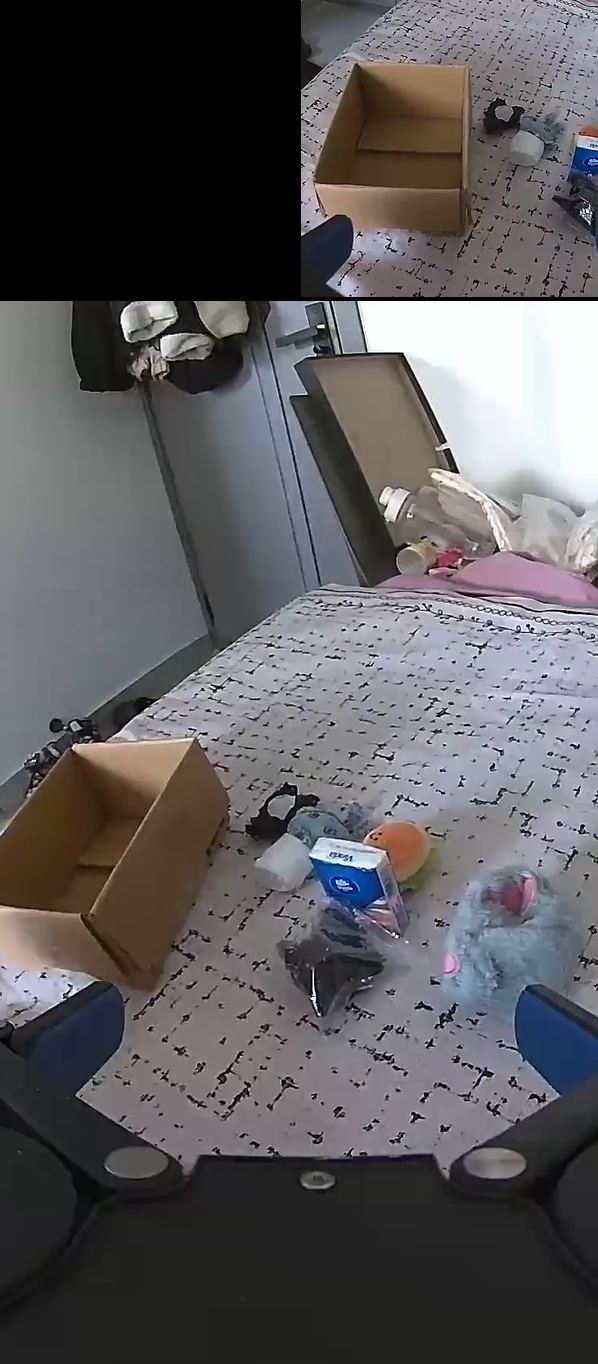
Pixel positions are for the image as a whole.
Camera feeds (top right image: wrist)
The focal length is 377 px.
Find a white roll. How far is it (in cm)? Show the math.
Location: (526, 148)
Endpoints: (509, 143), (543, 153)
Size in the image = sqrt((543 - 509)^2 + (153 - 143)^2) = 35 px
Physical size ≈ 4.6 cm
Depth = focal length * physical size / size in the image = 377 * 4.6 / 35 = 49.5 cm
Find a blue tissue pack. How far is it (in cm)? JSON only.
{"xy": [593, 157], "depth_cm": 41.9}
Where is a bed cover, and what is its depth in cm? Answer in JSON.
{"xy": [581, 43], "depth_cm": 72.1}
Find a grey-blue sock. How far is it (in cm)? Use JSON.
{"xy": [543, 125], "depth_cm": 50.9}
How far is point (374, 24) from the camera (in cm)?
72.5
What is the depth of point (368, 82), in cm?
49.0
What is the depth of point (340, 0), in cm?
175.8
